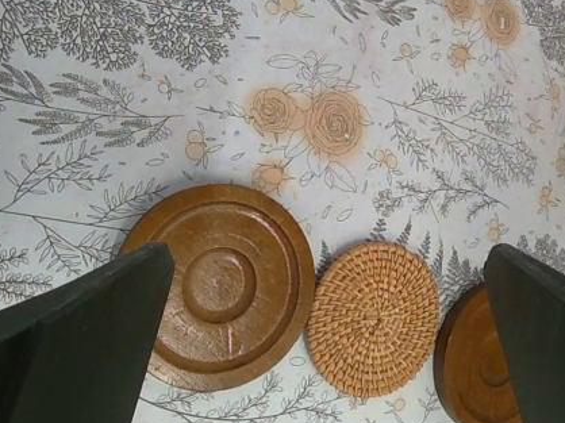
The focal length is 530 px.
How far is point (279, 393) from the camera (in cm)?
30.3
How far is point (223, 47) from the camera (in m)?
0.293
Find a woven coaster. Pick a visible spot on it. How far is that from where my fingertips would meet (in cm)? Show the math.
Where the fingertips would meet: at (326, 252), depth ≈ 14.9 cm
Woven coaster: at (373, 320), depth ≈ 32.9 cm
Ahead = object depth - fingertip depth = 32.9 - 14.9 = 18.0 cm
Right of the fingertips ≈ 2.5 cm
Down from the fingertips ≈ 6.5 cm
Distance = √(ahead² + right² + down²) = √(18.0² + 2.5² + 6.5²) = 19.3 cm
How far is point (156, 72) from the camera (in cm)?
27.5
